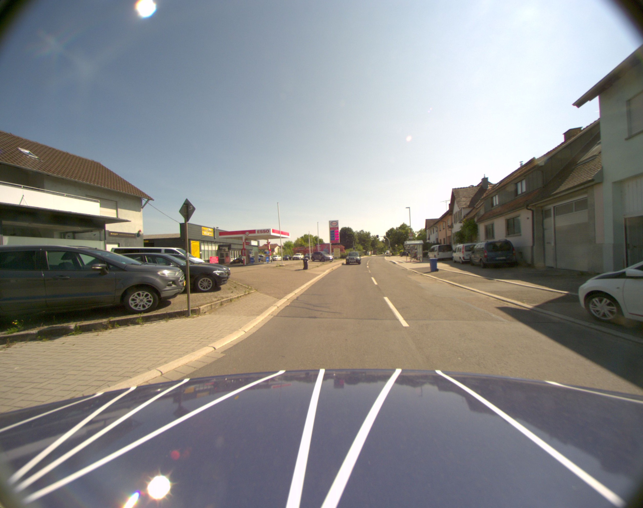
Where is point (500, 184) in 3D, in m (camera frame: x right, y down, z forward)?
(14.28, -5.79, 18.15)

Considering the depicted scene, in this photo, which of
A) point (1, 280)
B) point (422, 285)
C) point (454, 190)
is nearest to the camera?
point (1, 280)

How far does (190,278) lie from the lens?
7.69 m

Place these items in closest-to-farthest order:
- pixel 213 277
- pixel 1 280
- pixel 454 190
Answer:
pixel 1 280, pixel 213 277, pixel 454 190

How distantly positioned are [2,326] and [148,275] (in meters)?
2.45

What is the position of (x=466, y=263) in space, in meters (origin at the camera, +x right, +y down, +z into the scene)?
(11.01, 0.49, 17.35)

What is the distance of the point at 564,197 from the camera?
37.3 feet

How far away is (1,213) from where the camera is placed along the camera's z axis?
9.52 metres

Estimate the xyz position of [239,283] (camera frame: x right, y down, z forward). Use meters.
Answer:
(-4.57, 1.46, 12.32)

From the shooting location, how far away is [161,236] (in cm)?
3697

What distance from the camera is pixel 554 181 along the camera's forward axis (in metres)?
11.9

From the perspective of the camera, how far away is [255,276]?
49.8 ft

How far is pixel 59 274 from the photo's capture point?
5.21 m

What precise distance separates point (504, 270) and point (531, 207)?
5179 mm

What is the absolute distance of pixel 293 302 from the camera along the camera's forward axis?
7632mm

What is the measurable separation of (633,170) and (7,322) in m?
17.5

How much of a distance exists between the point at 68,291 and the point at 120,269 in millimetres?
893

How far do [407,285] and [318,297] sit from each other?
394 centimetres

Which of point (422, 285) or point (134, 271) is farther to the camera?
point (422, 285)

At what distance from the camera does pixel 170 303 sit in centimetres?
575

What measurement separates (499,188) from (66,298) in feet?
83.0

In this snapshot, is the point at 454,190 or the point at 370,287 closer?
the point at 370,287

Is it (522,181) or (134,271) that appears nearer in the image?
(134,271)
